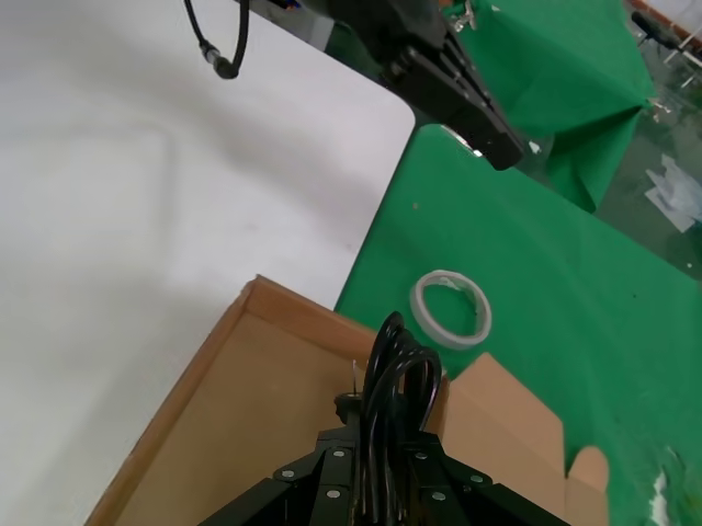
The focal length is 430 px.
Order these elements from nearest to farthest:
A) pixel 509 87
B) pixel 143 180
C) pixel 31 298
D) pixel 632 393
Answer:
1. pixel 31 298
2. pixel 143 180
3. pixel 632 393
4. pixel 509 87

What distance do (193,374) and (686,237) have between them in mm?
2895

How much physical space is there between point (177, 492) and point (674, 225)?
2914 millimetres

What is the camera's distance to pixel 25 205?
35.1 centimetres

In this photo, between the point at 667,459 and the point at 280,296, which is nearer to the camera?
the point at 280,296

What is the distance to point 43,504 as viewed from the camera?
0.845 ft

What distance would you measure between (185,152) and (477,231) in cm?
36.2

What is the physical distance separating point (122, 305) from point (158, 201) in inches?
4.41

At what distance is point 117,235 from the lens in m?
0.37

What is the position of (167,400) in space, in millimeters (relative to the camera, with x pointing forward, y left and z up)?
(271, 118, -86)

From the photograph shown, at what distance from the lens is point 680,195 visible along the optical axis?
2669 millimetres

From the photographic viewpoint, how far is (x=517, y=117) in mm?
1247

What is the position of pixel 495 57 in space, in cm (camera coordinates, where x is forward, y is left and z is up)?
(114.4, -38.1, 56.0)

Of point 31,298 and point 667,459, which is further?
point 667,459

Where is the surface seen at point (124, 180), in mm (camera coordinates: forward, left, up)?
(399, 214, 80)

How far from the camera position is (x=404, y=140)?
1.992 ft

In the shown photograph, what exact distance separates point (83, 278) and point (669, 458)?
0.62 m

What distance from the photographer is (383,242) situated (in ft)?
1.59

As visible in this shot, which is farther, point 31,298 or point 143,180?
point 143,180

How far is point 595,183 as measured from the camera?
1253mm

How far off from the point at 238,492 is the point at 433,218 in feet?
1.22

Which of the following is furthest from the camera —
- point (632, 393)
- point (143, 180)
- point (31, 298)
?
point (632, 393)

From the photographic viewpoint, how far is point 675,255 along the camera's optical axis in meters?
2.23
